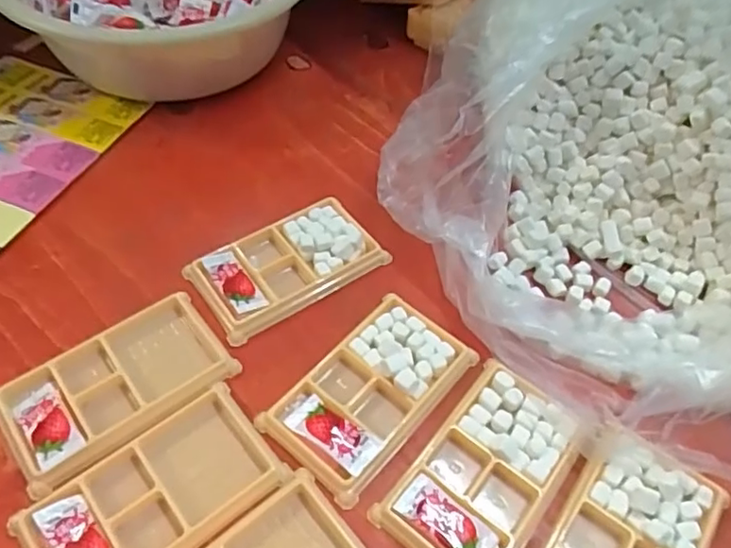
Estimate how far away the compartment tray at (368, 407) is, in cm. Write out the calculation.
Edge pixels: (436, 324), (302, 466)
Real size ≈ 12.7 cm
Size in the image = √((436 - 302)² + (466 - 324)²) = 195 px
Focal length ≈ 600 px
Distance from the camera = focal length · real size / size in the image = 600 · 12.7 / 195 = 39.1 cm
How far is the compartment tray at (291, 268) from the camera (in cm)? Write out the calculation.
Edge pixels: (209, 308), (359, 224)
Real size ≈ 12.9 cm
Size in the image = √((359 - 209)² + (308 - 224)²) = 172 px
Distance from the camera = focal length · real size / size in the image = 600 · 12.9 / 172 = 45.0 cm
